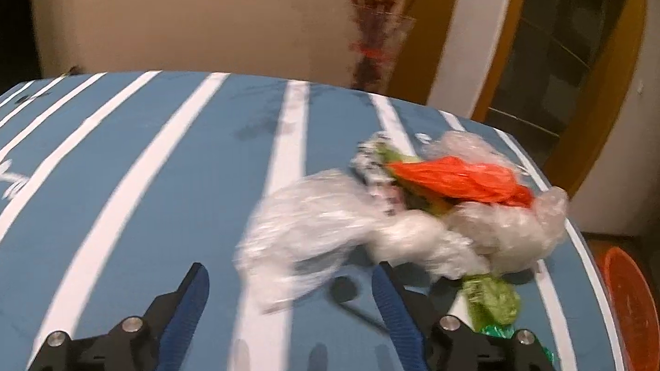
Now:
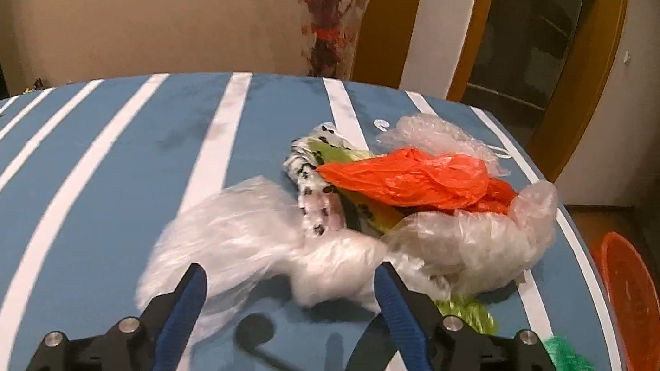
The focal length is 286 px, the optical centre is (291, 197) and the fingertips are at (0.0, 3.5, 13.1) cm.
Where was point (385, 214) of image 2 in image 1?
[439, 203]
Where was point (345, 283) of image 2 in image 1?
[420, 249]
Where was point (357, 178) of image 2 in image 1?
[420, 174]
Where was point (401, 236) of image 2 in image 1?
[453, 220]
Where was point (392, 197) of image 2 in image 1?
[447, 190]
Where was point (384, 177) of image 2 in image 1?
[440, 175]
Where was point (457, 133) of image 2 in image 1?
[489, 148]
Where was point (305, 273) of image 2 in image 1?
[387, 241]
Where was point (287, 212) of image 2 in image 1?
[366, 197]
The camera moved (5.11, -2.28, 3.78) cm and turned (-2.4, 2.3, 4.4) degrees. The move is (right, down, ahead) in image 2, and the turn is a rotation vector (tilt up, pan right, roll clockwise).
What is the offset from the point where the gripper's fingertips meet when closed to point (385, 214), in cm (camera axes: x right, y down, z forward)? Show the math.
In image 1: (439, 203)
Lens distortion: too large to triangulate
Estimated depth ≈ 17.0 cm
Right of the camera ≈ 5.8 cm
Down from the camera ≈ 1.0 cm
Offset = (right, down, depth) − fingertips = (5.8, 1.0, 17.0) − (0.0, 3.5, 13.1) = (5.8, -2.5, 3.9) cm
Between the fingers? no
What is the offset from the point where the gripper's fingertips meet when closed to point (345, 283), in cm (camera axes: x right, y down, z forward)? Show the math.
In image 1: (420, 249)
Lens distortion: too large to triangulate
Estimated depth ≈ 14.0 cm
Right of the camera ≈ 2.8 cm
Down from the camera ≈ 4.4 cm
Offset = (right, down, depth) − fingertips = (2.8, 4.4, 14.0) − (0.0, 3.5, 13.1) = (2.8, 0.9, 0.9) cm
Between the fingers? maybe
